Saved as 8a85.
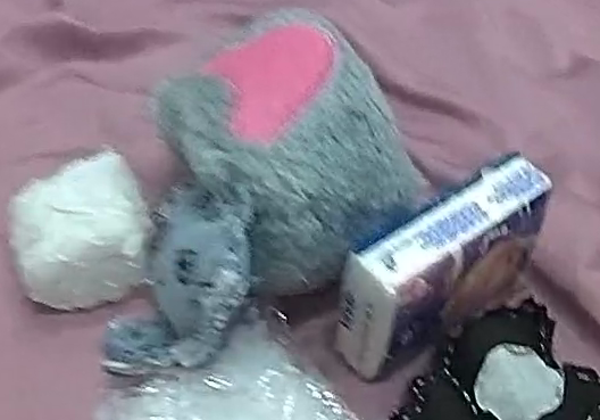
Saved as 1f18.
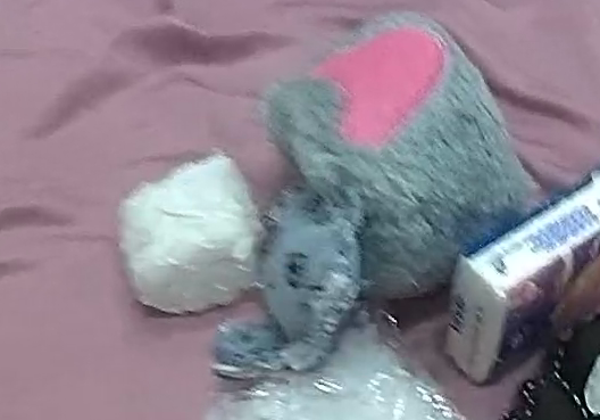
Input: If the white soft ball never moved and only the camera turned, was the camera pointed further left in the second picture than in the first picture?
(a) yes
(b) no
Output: (a)
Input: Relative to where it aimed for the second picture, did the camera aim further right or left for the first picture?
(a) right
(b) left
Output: (a)
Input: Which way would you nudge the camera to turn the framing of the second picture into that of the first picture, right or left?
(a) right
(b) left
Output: (a)
